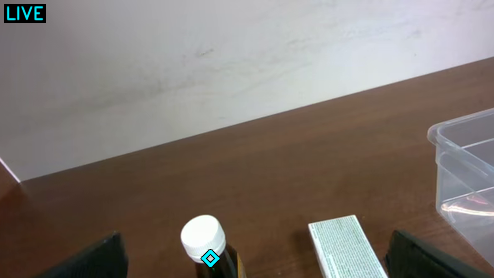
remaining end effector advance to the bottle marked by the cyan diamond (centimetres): 5.5
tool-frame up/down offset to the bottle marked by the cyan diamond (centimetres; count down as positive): 6.7
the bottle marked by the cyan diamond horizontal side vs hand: left
